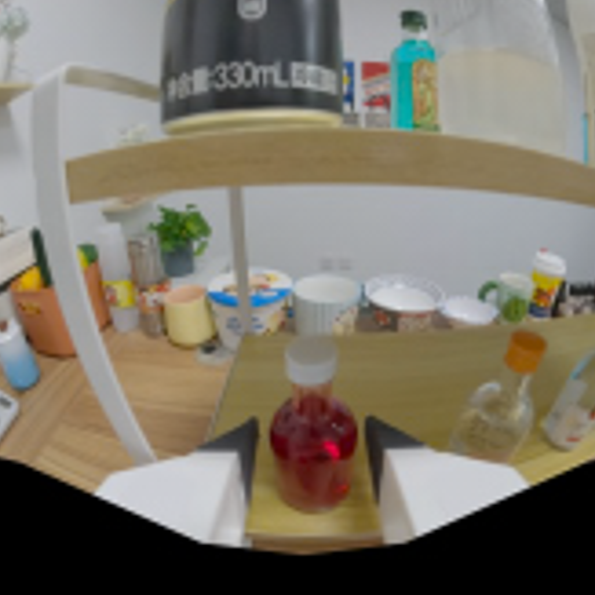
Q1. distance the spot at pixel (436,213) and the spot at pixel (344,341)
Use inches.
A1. 72.0

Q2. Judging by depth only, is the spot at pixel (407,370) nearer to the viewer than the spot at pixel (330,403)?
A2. nope

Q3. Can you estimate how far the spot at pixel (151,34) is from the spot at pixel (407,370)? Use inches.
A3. 72.2

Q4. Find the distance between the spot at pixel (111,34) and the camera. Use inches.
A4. 30.8

